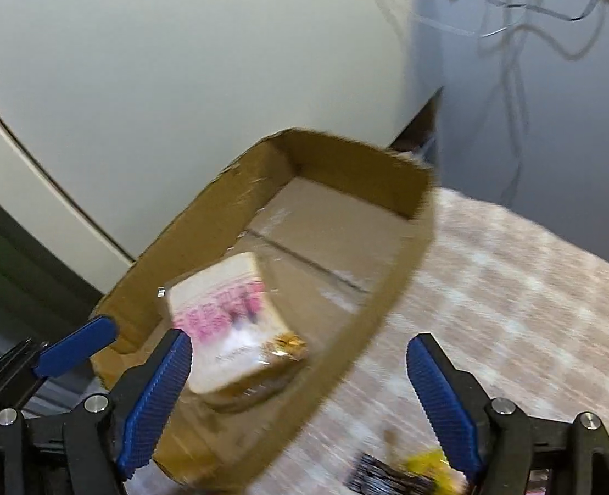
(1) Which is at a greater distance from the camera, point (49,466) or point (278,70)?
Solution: Point (278,70).
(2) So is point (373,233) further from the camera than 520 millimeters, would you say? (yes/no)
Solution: No.
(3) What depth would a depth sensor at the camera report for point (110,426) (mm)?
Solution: Approximately 65 millimeters.
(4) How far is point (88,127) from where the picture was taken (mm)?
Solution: Approximately 208 millimeters.
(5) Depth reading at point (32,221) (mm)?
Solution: Approximately 192 millimeters.
